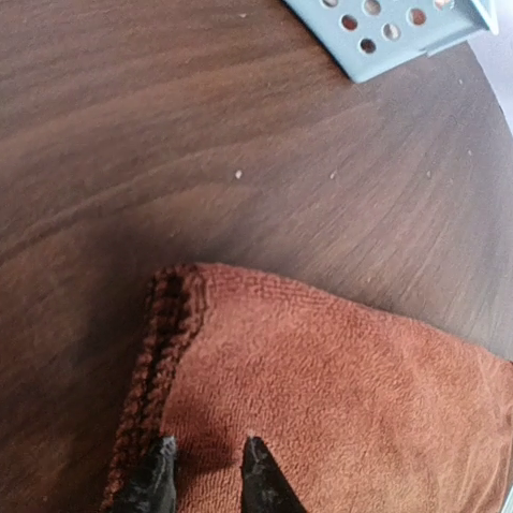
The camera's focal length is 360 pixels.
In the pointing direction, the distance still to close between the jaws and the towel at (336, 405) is 31 mm.
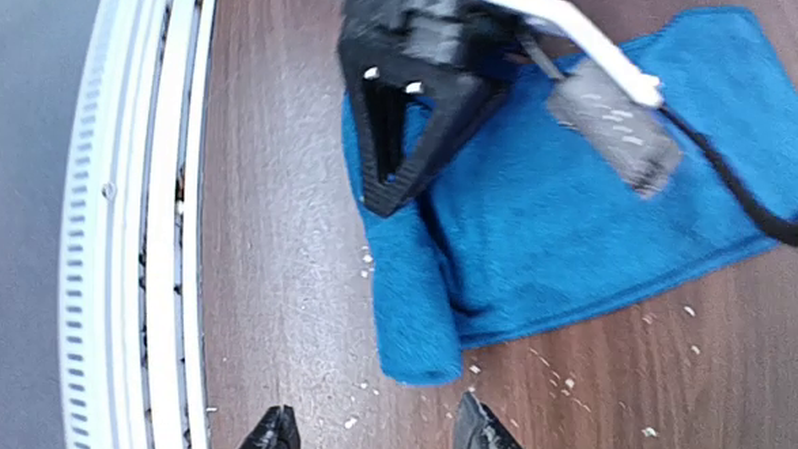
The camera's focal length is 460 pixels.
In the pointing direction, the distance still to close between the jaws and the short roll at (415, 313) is 88 mm.
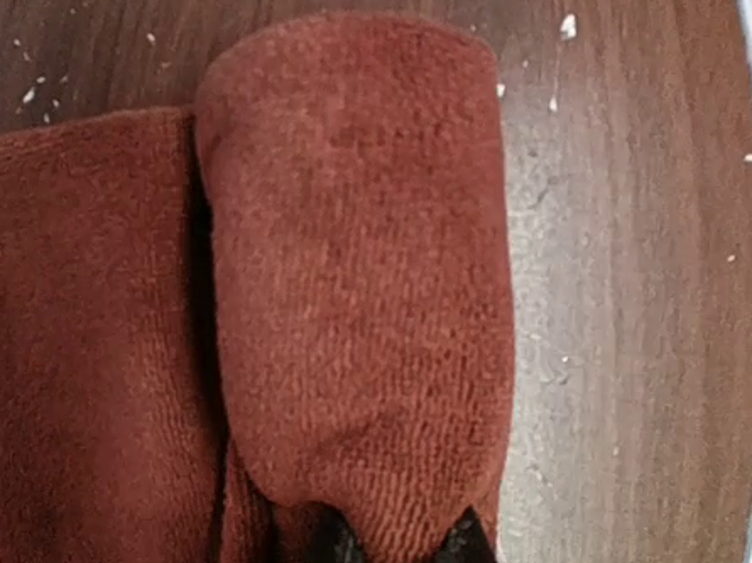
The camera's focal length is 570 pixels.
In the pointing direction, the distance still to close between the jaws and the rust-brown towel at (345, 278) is 10 mm.
